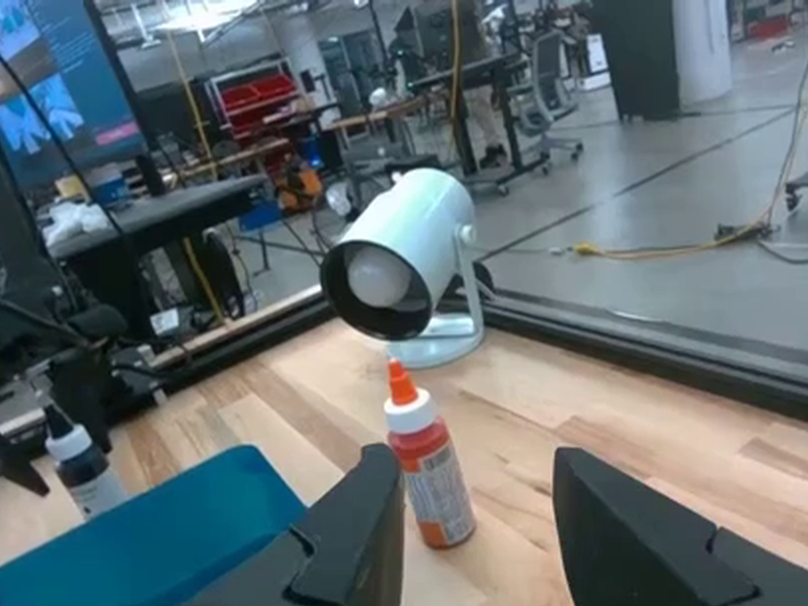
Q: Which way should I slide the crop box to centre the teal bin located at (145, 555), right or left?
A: left
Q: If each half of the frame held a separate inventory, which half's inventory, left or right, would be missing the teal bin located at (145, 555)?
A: right
